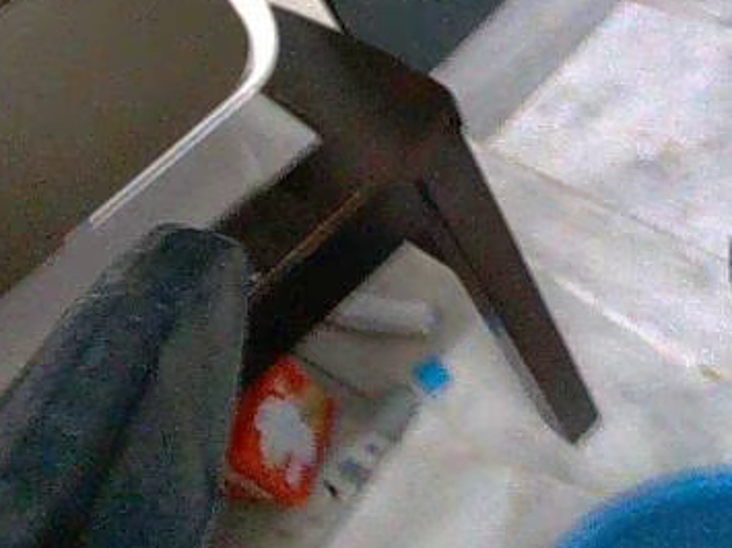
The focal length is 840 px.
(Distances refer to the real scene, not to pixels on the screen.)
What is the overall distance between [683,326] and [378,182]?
1.462ft

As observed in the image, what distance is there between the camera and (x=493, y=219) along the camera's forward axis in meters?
0.53

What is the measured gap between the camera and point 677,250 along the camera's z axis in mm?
804

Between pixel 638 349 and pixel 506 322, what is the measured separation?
0.23 metres

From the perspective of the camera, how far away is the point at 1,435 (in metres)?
0.06

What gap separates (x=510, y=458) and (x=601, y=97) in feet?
1.40

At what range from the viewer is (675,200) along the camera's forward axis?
0.83 metres

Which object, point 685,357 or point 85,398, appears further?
point 685,357

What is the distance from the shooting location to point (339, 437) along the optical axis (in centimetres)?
86.8

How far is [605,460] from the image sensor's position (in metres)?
0.73

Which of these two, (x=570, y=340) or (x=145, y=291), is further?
(x=570, y=340)

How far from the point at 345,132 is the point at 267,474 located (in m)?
0.41

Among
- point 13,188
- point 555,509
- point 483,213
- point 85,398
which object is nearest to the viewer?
point 85,398

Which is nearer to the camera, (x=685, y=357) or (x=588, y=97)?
(x=685, y=357)

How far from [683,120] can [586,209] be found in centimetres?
14.7

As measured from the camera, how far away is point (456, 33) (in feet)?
3.49

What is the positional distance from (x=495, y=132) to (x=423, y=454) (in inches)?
15.24

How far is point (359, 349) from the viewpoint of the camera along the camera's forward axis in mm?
911

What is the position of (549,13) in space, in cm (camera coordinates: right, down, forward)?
(23.7, -33.6, 104.7)

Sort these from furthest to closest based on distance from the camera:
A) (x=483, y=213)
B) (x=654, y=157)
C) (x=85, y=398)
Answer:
(x=654, y=157) → (x=483, y=213) → (x=85, y=398)

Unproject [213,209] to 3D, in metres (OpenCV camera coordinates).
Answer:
(-0.080, -0.035, 0.452)

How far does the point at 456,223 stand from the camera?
509 mm

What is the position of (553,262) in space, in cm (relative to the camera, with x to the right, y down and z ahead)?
(19.4, -1.1, 85.8)
